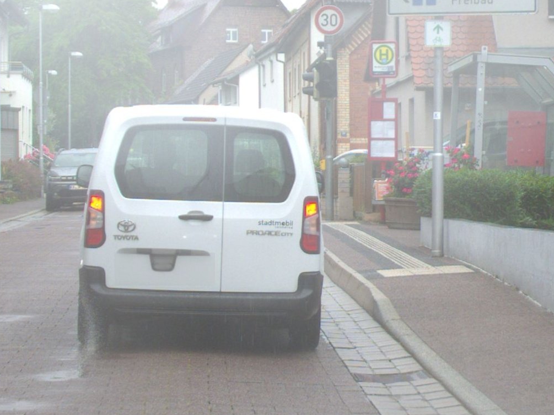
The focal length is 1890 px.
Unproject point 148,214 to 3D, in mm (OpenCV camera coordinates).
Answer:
(-891, 48, 13092)

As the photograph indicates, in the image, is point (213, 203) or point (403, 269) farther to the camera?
point (403, 269)

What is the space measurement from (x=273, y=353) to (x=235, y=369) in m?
0.74

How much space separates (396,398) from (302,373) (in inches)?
54.7

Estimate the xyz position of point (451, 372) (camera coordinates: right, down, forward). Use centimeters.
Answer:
(115, 108, 1250)

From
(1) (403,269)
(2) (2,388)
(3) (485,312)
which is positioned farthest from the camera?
(1) (403,269)

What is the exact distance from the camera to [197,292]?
515 inches

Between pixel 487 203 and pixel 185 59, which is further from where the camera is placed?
pixel 487 203

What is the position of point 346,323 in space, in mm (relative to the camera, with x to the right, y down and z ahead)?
(592, 985, 16059)

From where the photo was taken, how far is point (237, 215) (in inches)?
516

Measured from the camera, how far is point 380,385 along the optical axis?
12.0 m

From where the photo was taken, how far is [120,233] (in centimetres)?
1310

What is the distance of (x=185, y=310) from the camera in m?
13.0

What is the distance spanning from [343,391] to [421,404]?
0.61 metres

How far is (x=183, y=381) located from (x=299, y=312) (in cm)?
99

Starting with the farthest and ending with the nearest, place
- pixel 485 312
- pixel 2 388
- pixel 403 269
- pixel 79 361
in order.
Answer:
1. pixel 403 269
2. pixel 485 312
3. pixel 79 361
4. pixel 2 388

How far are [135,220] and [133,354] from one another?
94cm

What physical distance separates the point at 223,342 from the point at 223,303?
24.7 inches

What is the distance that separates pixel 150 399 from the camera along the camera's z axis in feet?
35.9

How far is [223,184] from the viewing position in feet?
43.1

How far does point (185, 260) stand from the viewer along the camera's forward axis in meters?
13.1

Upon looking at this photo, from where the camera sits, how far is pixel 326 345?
13.3 m

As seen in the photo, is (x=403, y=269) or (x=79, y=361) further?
(x=403, y=269)
